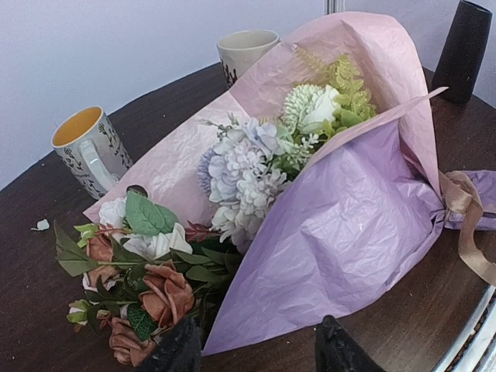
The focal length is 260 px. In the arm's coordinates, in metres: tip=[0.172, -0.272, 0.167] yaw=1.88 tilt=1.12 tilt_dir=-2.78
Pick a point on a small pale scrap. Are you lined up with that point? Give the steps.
Small pale scrap: pixel (42, 225)
Spot straight below the gripper: (271, 356)
Offset right in the image ~ -0.370 m
Offset up in the image ~ 0.149 m
Image right, in the arm's axes = (cos(yaw), sin(yaw)) = (cos(1.88), sin(1.88)) = (-0.304, 0.953)
Image up, in the arm's axes = (-sin(yaw), cos(yaw)) = (-0.953, -0.304)
Move = offset right * image right + offset up * image up = -0.370 * (-0.304, 0.953) + 0.149 * (-0.953, -0.304) = (-0.030, -0.398) m
Target = tip + move = (0.172, -0.272) + (-0.030, -0.398) = (0.142, -0.670) m
Length of the move = sqrt((-0.030)**2 + (-0.398)**2) = 0.399 m
Lined up (within 0.02 m)? 0.399 >= 0.02, so no
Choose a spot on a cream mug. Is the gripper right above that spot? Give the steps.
Cream mug: pixel (87, 142)
Spot straight below the gripper: (271, 356)
Offset right in the image ~ -0.214 m
Offset up in the image ~ 0.200 m
Image right, in the arm's axes = (cos(yaw), sin(yaw)) = (cos(1.88), sin(1.88)) = (-0.304, 0.953)
Image up, in the arm's axes = (-sin(yaw), cos(yaw)) = (-0.953, -0.304)
Move = offset right * image right + offset up * image up = -0.214 * (-0.304, 0.953) + 0.200 * (-0.953, -0.304) = (-0.126, -0.265) m
Target = tip + move = (0.172, -0.272) + (-0.126, -0.265) = (0.046, -0.537) m
Length of the move = sqrt((-0.126)**2 + (-0.265)**2) = 0.293 m
Lined up (within 0.02 m)? 0.293 >= 0.02, so no
